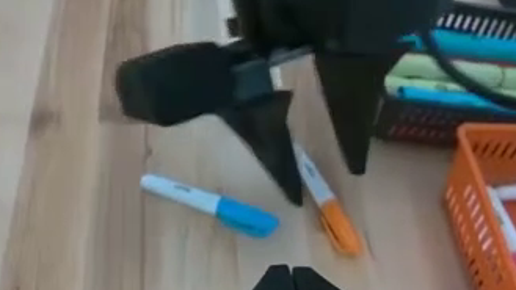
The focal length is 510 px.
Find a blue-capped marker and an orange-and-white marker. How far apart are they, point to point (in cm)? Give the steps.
Blue-capped marker: at (237, 215), depth ~ 30.5 cm
Orange-and-white marker: at (339, 229), depth ~ 31.0 cm
Difference in the image plane ~ 6.2 cm
Depth difference = 31.0 - 30.5 = 0.5 cm
Straight-line distance = sqrt(difference in the image plane**2 + depth difference**2) = sqrt(6.2**2 + 0.5**2) = 6.2 cm
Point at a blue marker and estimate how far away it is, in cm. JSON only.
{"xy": [457, 44], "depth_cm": 37.7}
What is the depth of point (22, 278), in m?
0.275
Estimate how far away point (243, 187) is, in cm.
32.5
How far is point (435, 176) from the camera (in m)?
0.349
